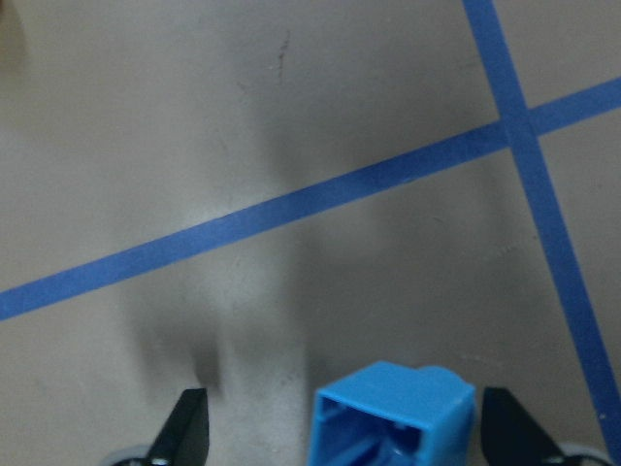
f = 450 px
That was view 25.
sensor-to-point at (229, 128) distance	16 centimetres
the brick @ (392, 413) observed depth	13 centimetres
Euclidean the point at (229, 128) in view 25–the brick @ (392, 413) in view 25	11 centimetres
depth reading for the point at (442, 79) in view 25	16 centimetres
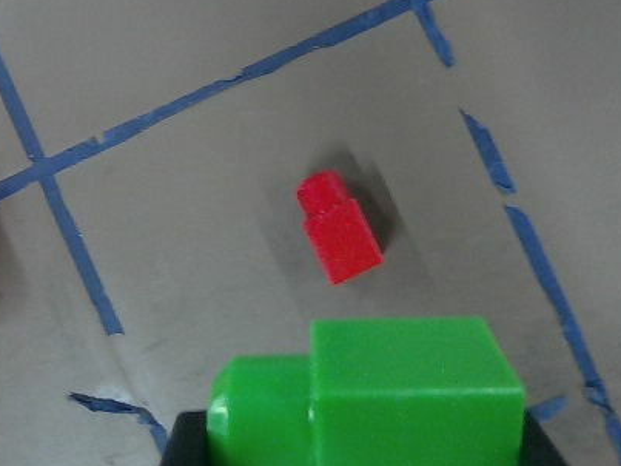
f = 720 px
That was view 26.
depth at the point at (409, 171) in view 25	16 centimetres
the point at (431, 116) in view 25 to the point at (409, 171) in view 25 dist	2 centimetres
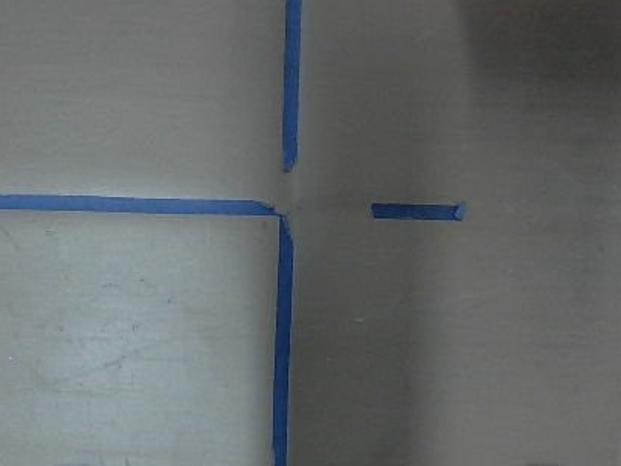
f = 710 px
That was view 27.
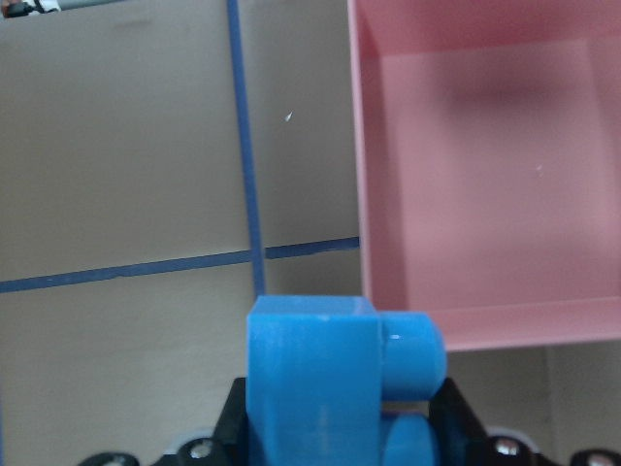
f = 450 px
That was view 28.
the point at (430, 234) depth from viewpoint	39 centimetres
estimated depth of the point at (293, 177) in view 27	47 centimetres
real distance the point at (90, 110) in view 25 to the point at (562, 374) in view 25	19 centimetres
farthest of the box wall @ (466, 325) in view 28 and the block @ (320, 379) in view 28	the box wall
